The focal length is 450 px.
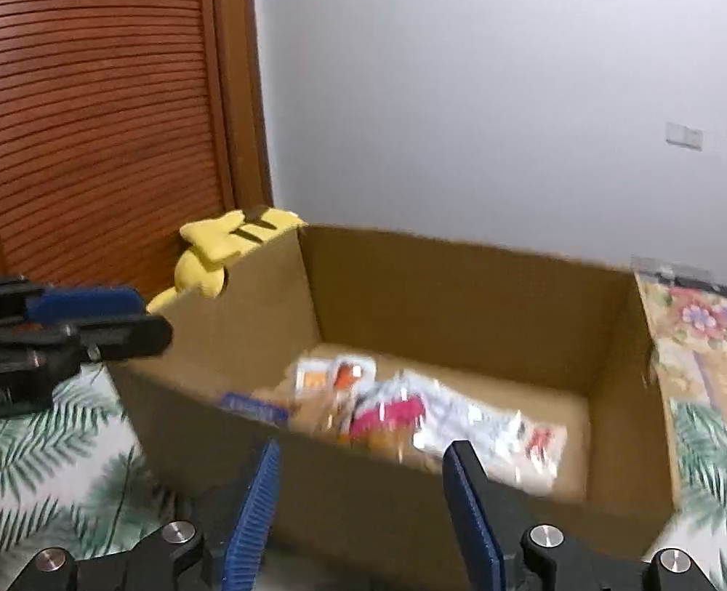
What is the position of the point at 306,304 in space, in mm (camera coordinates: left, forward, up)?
(56, 438, -8)

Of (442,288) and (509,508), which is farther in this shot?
(442,288)

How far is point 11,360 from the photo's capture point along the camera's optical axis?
0.11 metres

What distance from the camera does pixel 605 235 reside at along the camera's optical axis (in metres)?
1.77

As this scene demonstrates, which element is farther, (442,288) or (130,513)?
(442,288)

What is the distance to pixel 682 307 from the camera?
0.99m

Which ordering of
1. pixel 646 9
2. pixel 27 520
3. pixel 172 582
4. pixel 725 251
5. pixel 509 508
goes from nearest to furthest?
pixel 172 582, pixel 509 508, pixel 27 520, pixel 646 9, pixel 725 251

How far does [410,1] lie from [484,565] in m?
2.07

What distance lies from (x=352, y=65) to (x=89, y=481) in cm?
200.7

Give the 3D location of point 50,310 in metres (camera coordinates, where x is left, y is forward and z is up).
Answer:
(0.146, 0.173, -0.004)

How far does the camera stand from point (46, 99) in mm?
643

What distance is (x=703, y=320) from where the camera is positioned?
0.94 metres

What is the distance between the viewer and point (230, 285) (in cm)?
34.3

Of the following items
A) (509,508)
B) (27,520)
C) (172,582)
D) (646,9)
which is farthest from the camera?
(646,9)

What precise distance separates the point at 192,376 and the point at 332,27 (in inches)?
78.84

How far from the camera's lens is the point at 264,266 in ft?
1.25

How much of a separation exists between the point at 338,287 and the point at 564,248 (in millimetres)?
1742

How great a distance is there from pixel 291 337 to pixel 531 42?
1738 millimetres

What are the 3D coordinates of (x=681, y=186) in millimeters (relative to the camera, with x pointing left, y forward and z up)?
(-1355, 1526, 497)

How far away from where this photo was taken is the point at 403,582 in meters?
0.21

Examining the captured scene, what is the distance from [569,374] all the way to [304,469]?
26.8cm

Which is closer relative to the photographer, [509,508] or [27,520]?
[509,508]

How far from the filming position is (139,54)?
830 mm
